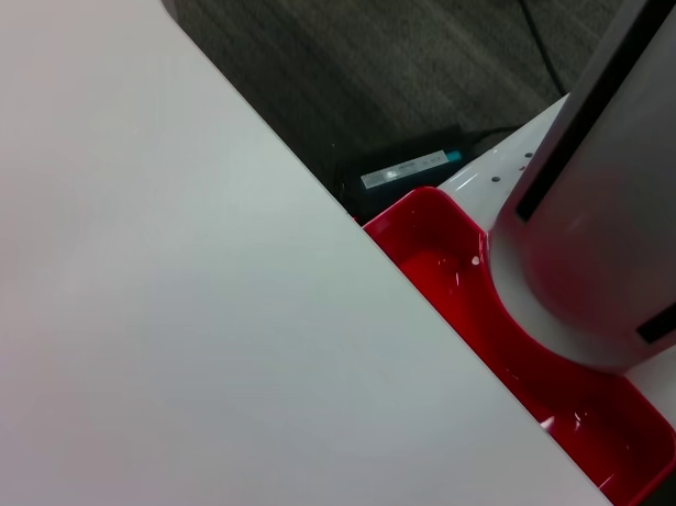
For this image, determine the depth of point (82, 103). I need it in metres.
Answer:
0.253 m.
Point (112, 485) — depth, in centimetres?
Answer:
19.9 cm.
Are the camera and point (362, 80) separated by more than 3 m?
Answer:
No.
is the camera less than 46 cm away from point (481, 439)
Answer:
Yes.
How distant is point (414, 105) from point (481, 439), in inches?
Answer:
41.2 in.
